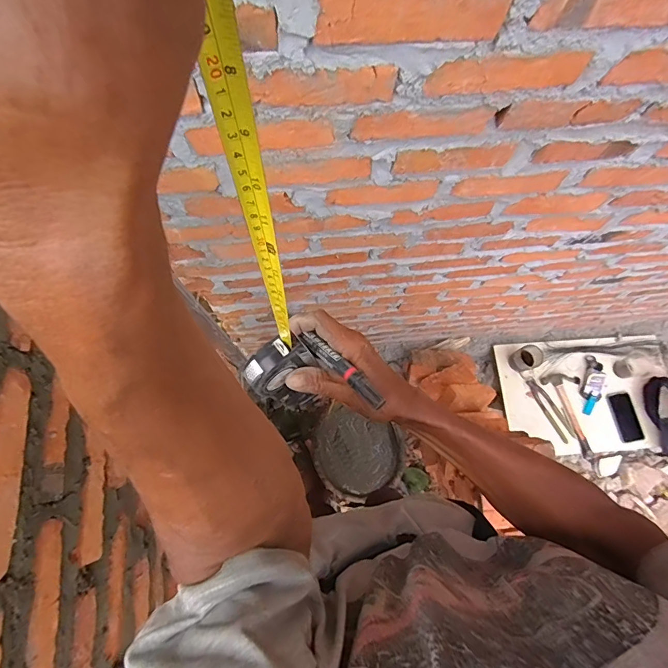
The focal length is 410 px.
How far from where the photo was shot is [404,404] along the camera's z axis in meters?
0.386

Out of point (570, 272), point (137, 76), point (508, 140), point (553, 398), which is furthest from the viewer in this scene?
point (553, 398)

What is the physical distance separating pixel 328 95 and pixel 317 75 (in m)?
0.025

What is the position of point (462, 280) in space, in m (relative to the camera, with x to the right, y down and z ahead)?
(0.279, -0.116, 0.889)

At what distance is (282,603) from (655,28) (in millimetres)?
530

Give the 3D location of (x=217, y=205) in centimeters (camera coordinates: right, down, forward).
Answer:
(-15.3, -17.0, 54.0)

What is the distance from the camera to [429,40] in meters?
0.347

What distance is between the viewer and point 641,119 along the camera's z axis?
0.472 metres

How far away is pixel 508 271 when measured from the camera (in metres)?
0.857

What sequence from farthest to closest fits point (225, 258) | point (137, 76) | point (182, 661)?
point (225, 258) → point (182, 661) → point (137, 76)

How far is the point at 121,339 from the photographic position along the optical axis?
90mm

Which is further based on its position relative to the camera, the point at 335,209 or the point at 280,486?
the point at 335,209

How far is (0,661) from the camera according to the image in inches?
11.55

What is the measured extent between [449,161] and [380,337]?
2.669ft

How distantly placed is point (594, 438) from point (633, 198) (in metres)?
0.944

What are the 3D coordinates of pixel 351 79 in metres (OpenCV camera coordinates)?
(0.016, -0.234, 0.378)

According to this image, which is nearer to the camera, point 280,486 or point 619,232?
point 280,486

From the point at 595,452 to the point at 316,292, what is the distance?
1079 millimetres

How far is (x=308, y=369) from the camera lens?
38.7cm

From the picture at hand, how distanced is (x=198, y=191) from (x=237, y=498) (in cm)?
42.8

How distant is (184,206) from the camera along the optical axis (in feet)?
1.767

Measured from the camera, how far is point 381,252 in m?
0.721

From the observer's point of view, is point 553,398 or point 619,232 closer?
point 619,232
